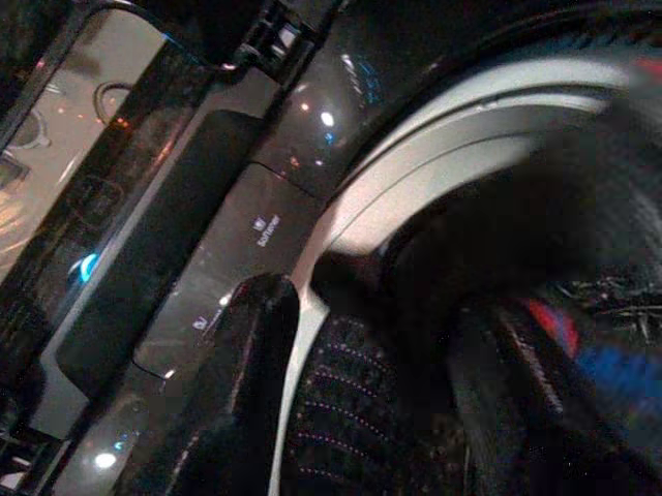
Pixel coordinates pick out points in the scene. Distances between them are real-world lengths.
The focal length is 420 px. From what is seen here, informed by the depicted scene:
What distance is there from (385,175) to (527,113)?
127 mm

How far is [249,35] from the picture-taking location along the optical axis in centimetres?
30.7

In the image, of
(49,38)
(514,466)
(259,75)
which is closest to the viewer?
(514,466)

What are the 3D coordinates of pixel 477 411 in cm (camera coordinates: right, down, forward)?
(2.7, 3.1, 7.9)

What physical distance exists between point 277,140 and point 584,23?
23.4 cm

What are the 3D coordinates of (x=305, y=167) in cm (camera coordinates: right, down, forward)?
(-2.6, -7.1, 37.5)

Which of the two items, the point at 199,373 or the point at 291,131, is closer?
the point at 199,373

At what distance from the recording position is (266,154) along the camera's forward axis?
1.191 ft

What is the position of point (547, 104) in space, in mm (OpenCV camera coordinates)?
(153, -103, 301)

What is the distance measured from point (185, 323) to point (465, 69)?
302 mm

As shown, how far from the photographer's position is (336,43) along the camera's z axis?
1.134 feet

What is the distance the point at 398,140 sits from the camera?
1.238 ft

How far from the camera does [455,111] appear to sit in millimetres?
347

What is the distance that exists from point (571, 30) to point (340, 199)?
21.2 centimetres

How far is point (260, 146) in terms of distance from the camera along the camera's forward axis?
36.1 centimetres

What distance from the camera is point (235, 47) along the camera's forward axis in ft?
1.046

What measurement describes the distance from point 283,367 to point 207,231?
0.287 meters

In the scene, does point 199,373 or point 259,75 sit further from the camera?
point 259,75

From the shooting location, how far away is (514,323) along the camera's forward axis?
0.255ft

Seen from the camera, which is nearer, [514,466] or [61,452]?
[514,466]

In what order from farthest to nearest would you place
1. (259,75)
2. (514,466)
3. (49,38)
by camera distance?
(259,75) > (49,38) > (514,466)

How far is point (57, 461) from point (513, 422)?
1.199ft

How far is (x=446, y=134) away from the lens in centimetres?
36.1
